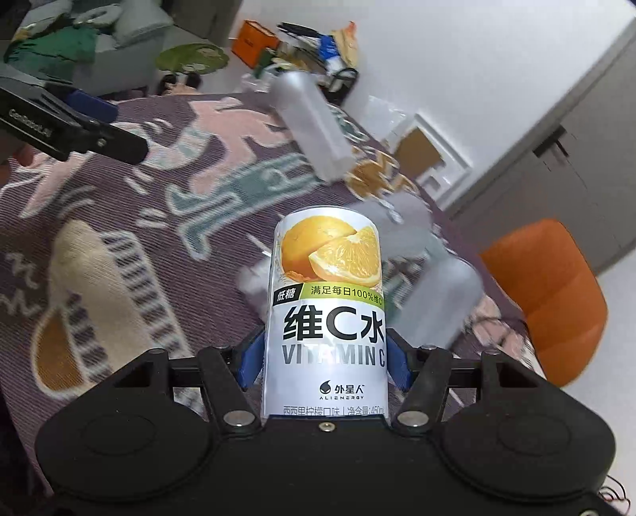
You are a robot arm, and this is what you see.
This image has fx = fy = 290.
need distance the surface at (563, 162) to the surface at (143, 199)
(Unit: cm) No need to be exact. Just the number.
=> 170
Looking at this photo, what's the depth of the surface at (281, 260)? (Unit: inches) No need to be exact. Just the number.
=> 5
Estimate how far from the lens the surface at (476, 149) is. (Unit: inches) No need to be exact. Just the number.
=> 56
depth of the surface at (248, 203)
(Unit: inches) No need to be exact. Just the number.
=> 12
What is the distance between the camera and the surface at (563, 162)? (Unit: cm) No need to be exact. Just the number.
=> 110
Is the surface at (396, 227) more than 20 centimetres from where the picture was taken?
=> Yep.
